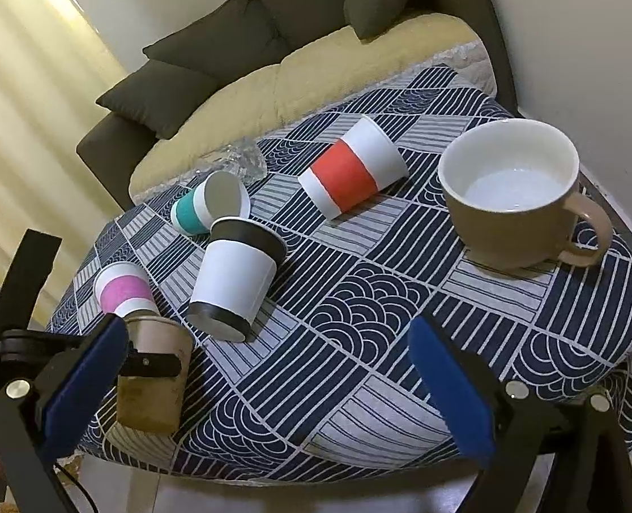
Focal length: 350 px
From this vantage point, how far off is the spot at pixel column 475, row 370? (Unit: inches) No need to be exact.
about 3 in

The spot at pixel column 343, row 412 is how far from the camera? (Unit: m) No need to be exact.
about 0.21 m

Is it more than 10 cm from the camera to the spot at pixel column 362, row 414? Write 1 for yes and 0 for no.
1

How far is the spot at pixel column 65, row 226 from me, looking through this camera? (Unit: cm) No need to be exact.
about 100 cm

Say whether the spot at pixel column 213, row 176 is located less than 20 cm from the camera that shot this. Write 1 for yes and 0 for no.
0

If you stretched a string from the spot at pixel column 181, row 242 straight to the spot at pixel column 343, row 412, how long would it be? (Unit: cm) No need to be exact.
about 36 cm

